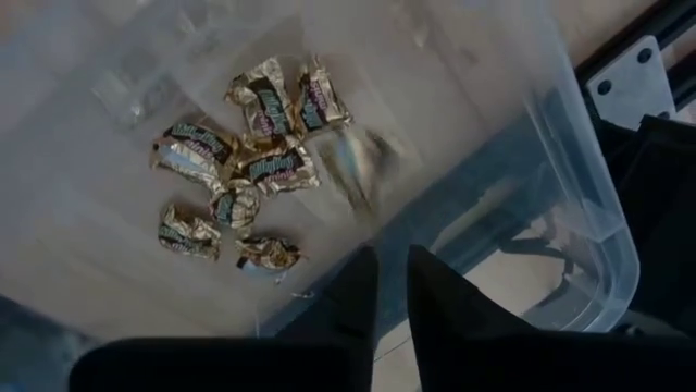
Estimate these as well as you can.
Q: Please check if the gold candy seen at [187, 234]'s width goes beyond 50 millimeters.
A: no
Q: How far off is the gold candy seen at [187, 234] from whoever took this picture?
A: 0.229 meters
